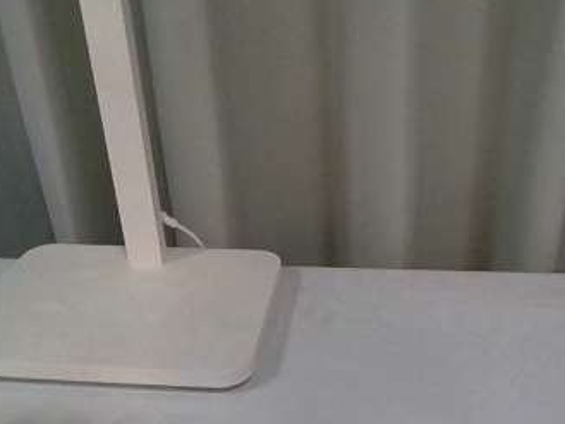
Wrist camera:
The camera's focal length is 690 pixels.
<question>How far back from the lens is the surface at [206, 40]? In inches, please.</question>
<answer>~21 in</answer>
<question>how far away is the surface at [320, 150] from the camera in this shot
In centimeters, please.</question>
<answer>~59 cm</answer>
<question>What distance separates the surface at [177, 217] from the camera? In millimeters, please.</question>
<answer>~599 mm</answer>
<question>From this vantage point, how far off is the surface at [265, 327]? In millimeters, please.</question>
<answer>~481 mm</answer>
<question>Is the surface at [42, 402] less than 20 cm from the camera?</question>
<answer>no</answer>
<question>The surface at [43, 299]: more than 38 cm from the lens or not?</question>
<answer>yes</answer>
